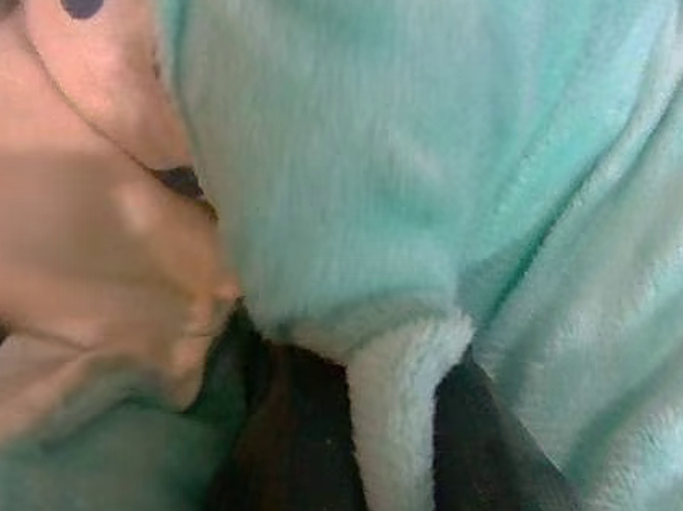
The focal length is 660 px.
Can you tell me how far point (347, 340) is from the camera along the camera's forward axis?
6.5 cm

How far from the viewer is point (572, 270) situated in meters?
0.091

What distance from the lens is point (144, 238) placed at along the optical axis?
97mm

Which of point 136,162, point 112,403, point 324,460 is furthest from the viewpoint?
point 136,162

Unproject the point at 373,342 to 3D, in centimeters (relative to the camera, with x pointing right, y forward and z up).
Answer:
(0.3, 6.4, -0.8)

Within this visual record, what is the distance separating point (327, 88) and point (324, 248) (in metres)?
0.016

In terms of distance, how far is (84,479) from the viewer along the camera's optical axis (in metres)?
0.068

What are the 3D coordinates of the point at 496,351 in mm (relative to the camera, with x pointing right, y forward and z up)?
(21, 89, -13)

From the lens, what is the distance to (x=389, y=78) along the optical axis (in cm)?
6.9

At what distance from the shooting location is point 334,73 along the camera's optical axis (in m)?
0.068

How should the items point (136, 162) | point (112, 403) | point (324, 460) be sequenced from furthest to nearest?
point (136, 162) → point (112, 403) → point (324, 460)

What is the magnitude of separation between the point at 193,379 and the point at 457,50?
0.051 metres

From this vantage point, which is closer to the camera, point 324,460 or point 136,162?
point 324,460

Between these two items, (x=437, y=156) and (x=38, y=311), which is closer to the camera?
(x=437, y=156)

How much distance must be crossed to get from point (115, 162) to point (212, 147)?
0.040 m

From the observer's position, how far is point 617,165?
0.098m

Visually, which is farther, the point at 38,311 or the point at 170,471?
the point at 38,311

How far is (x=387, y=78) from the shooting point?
69 millimetres

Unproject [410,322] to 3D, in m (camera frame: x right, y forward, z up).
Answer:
(0.007, 0.064, -0.007)

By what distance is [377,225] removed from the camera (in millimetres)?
66
